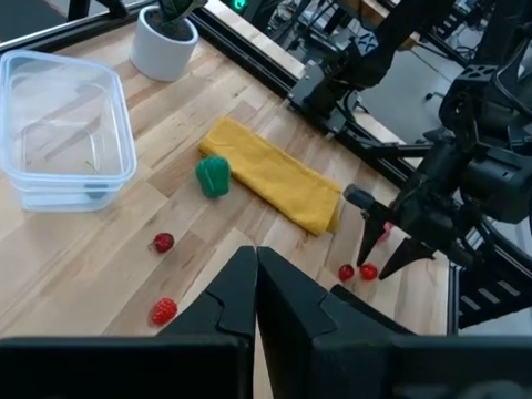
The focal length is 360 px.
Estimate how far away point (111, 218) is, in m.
0.414
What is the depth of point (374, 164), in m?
0.721
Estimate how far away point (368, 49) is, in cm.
60.8
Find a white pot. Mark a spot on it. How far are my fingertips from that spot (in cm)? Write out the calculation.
Where the fingertips would meet: pixel (261, 265), depth ≈ 11.0 cm
White pot: pixel (161, 54), depth ≈ 55.0 cm
Ahead = object depth - fingertip depth = 55.0 - 11.0 = 44.0 cm
Right of the fingertips ≈ -11.3 cm
Down from the fingertips ≈ -24.6 cm
Total distance = √(ahead² + right² + down²) = √(44.0² + (-11.3)² + (-24.6)²) = 51.7 cm
